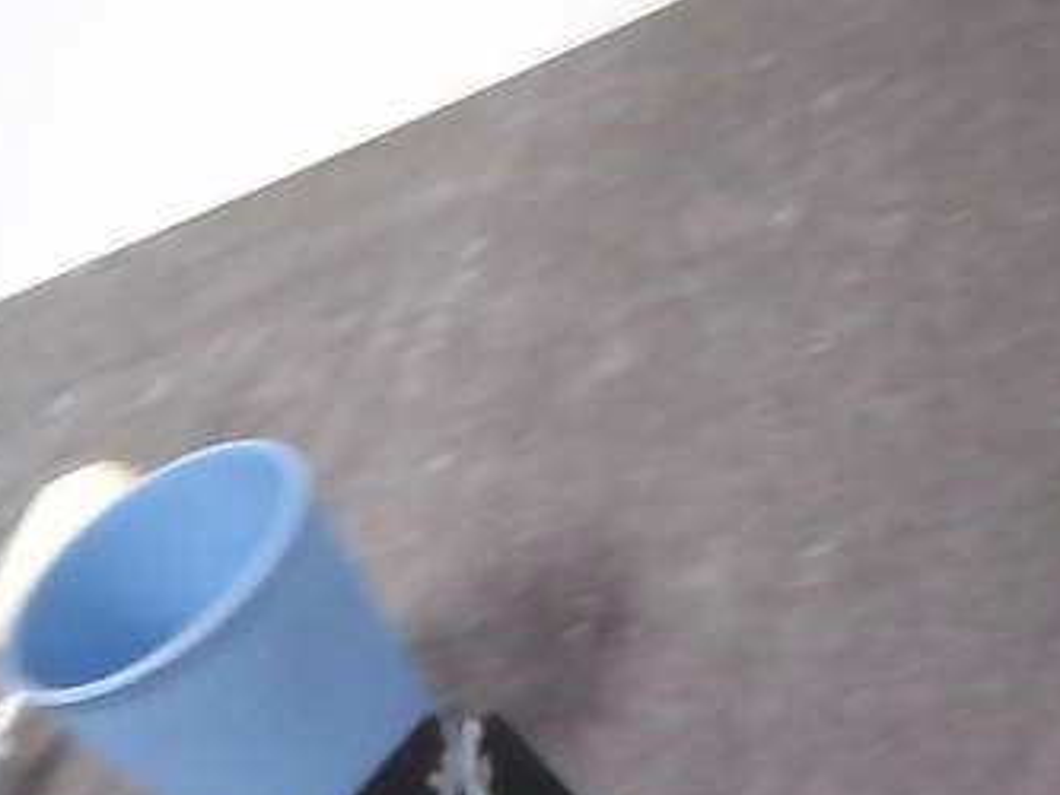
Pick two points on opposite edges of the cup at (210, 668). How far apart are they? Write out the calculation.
Physical span ≈ 6.9 cm
Edges: (122, 768), (333, 530)
Span in pixels = √((333 − 122)² + (768 − 530)²) = 318 px
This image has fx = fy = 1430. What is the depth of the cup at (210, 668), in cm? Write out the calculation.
Distance = focal length × physical span ÷ span in pixels = 1430 × 6.9 ÷ 318 = 31.0 cm
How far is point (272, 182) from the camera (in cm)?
85.8
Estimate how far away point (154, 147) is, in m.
0.85
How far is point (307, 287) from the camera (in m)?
0.70
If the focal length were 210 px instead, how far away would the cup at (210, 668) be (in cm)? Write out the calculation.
Distance = focal length × physical span ÷ span in pixels = 210 × 6.9 ÷ 318 = 4.6 cm
